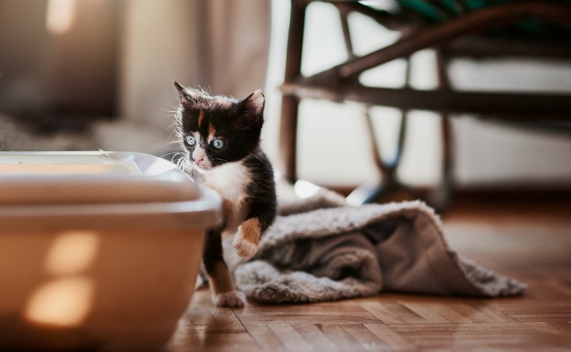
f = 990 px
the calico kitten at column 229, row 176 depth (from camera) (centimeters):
77.8
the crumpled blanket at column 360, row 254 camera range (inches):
32.4
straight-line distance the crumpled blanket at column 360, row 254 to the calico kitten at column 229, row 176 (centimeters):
13.3
